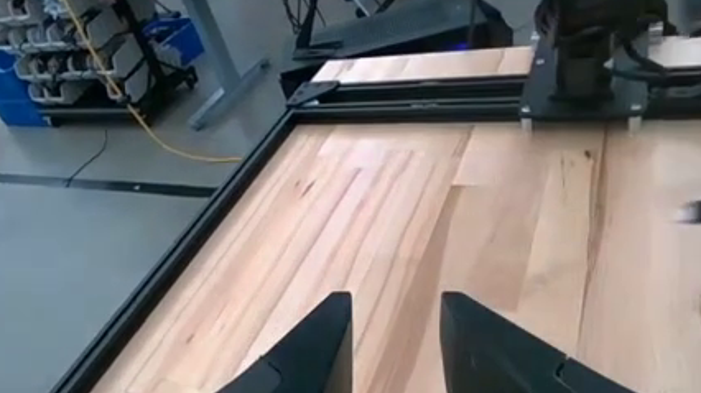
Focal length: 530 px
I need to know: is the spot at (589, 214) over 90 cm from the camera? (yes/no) no
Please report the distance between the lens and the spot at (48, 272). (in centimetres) approximately 219.4 cm
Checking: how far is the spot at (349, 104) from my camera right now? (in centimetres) approximately 72.3 cm
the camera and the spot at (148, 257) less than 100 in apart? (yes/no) yes
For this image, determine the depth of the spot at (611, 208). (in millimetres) approximately 471 mm
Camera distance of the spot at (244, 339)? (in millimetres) approximately 462 mm
